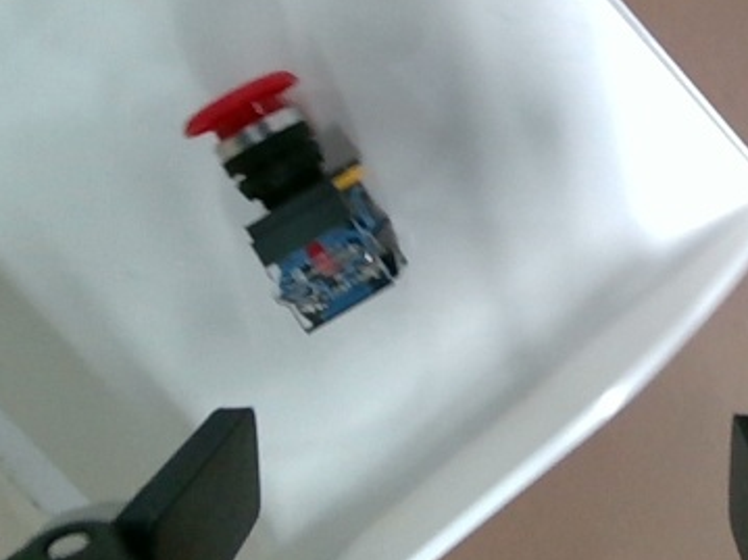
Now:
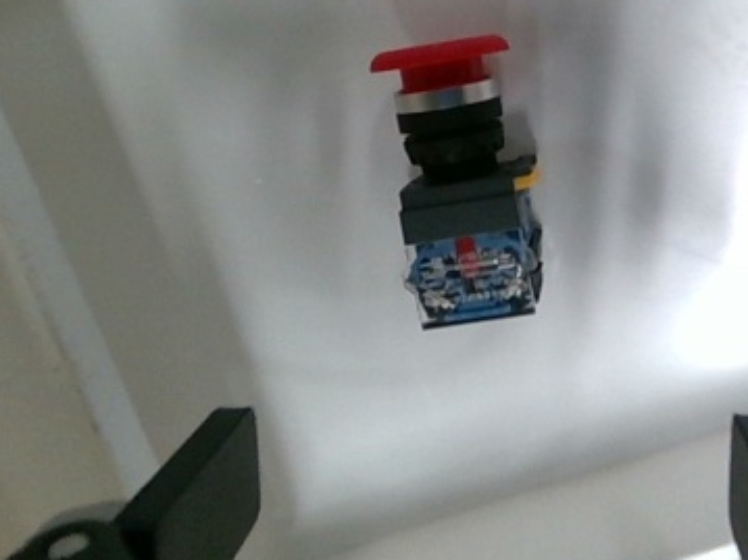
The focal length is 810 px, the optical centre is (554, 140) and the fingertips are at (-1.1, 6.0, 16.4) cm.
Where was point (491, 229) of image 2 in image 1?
[329, 228]
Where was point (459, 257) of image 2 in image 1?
[313, 261]
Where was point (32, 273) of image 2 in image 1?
out of view
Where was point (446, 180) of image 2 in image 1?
[280, 201]
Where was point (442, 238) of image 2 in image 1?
[294, 251]
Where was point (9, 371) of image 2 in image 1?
out of view
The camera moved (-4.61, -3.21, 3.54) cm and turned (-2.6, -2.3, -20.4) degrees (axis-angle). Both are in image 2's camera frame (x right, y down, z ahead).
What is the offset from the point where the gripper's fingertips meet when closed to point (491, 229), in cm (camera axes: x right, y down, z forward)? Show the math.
Match in image 1: (329, 228)
Lens distortion: small
Without the rotation = (329, 228) rotated by (2.6, 2.3, 20.4) degrees = (353, 114)
Shift in x = 353 - 491 = -138 px
Pixels from centre = 353 - 554 = -201 px
Depth = (focal length * move right - pixels from centre * move ahead) / shift = (810 * (-4.61) - (-201) * 3.54) / (-138) = (-3734.1 - (-711.54)) / (-138) = -3022.56 / (-138) = 21.9 cm
Right of the camera = (x - centre x) * depth / focal length = (491 - 554) * 21.9 / 810 = -1.7 cm
Down from the camera = (y - centre y) * depth / focal length = (229 - 140) * 21.9 / 810 = 2.4 cm
Offset = (right, down, depth) - fingertips = (-1.7, 2.4, 21.9) - (-1.1, 6.0, 16.4) = (-0.6, -3.6, 5.5) cm
If I closed now, would that point be between the fingertips? no
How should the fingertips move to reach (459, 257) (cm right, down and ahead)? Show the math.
Match in image 1: (313, 261)
Lens distortion: small
Without the rotation = (313, 261) rotated by (2.6, 2.3, 20.4) degrees = (328, 139)
Shift in x = 328 - 459 = -131 px
Pixels from centre = 328 - 554 = -226 px
Depth = (focal length * move right - pixels from centre * move ahead) / shift = (810 * (-4.61) - (-226) * 3.54) / (-131) = (-3734.1 - (-800.04)) / (-131) = -2934.06 / (-131) = 22.4 cm
Right of the camera = (x - centre x) * depth / focal length = (459 - 554) * 22.4 / 810 = -2.6 cm
Down from the camera = (y - centre y) * depth / focal length = (257 - 140) * 22.4 / 810 = 3.2 cm
Offset = (right, down, depth) - fingertips = (-2.6, 3.2, 22.4) - (-1.1, 6.0, 16.4) = (-1.5, -2.8, 6.0) cm
If I closed now, would that point be between the fingertips? no
